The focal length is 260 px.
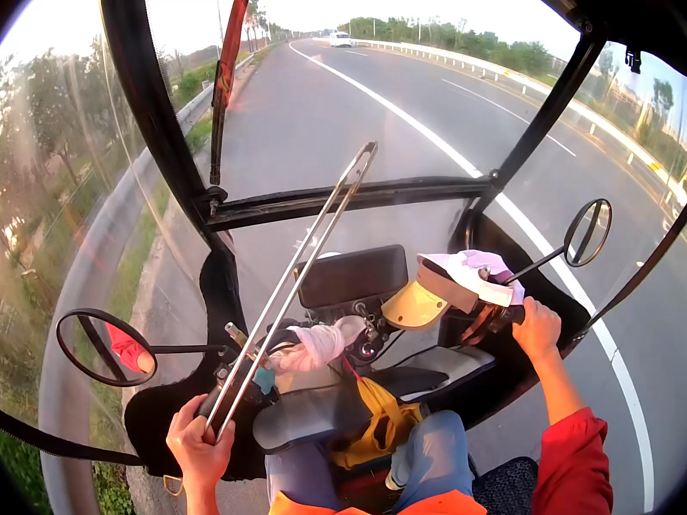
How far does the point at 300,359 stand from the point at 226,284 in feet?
0.885

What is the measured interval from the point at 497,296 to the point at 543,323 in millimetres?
110

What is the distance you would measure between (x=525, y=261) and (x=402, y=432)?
0.587m

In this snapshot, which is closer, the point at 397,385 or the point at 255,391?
the point at 255,391

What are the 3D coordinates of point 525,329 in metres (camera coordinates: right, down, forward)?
(0.330, 0.134, 0.382)

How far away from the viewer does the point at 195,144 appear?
2.817 meters

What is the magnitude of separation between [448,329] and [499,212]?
1.838 meters

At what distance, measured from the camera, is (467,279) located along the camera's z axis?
417 millimetres

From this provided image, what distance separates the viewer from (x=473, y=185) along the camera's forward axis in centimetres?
54.9

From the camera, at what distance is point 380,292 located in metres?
0.540

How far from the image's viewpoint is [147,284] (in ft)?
5.262

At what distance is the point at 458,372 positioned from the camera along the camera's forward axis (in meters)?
0.471

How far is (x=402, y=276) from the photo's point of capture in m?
0.536

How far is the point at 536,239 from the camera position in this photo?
6.795 ft

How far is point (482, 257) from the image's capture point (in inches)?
20.09

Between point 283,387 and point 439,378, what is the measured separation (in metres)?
0.763

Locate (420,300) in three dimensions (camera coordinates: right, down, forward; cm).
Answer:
(14.9, 8.5, 49.1)

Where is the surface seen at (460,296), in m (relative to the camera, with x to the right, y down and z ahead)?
(0.205, 0.070, 0.426)

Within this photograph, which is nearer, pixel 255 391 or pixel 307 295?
pixel 255 391

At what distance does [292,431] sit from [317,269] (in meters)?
0.319
